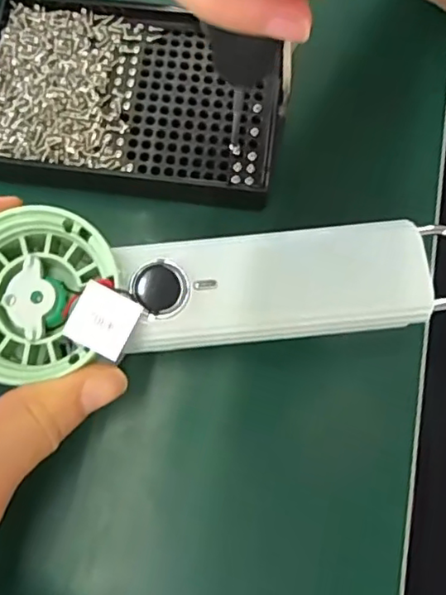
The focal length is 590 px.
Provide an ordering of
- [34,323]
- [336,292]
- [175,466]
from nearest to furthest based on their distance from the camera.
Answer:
[34,323]
[336,292]
[175,466]

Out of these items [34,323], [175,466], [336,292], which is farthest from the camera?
[175,466]

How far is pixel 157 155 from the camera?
25.8 cm

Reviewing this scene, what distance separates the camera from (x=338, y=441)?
0.27 m

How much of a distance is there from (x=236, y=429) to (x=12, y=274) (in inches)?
4.61

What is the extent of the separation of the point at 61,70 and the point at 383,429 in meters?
0.21

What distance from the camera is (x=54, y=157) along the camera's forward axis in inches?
9.78

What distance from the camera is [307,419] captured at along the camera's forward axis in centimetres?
26.7

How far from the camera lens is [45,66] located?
25.5cm

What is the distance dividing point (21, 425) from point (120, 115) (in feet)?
0.48

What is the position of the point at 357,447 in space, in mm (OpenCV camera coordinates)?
(57, 63, 266)

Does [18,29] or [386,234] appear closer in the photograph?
[386,234]

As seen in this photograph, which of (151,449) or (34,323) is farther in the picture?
(151,449)

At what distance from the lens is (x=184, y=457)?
9.93 inches

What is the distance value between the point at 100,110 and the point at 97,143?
1.6 cm

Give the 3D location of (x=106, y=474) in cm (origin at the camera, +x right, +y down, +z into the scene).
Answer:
(-4.8, 7.1, 24.2)

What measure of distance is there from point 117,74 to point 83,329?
135mm

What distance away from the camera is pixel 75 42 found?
26.2 centimetres

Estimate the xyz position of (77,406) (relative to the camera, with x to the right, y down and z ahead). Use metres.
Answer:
(-0.048, 0.036, 0.193)

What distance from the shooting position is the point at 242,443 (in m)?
0.26

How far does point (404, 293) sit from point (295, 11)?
12.2cm

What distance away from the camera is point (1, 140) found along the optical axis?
0.25m

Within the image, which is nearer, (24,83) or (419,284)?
(419,284)
